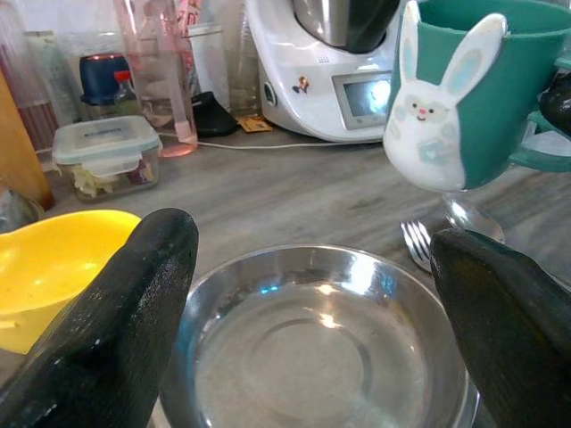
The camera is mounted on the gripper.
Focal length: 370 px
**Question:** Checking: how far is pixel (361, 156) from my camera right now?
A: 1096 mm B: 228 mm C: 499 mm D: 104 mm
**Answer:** C

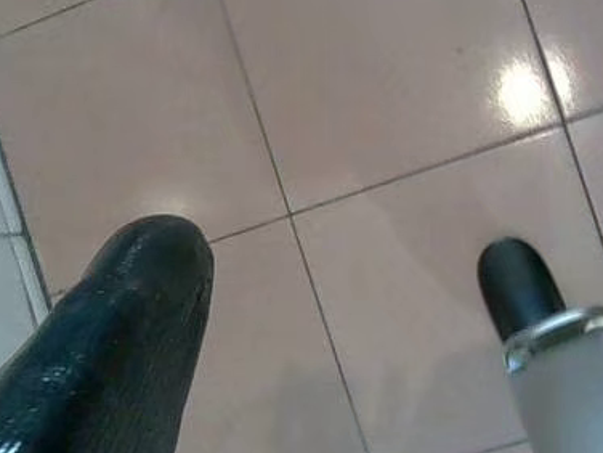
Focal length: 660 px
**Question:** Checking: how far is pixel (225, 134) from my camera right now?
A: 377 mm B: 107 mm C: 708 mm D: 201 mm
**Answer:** C

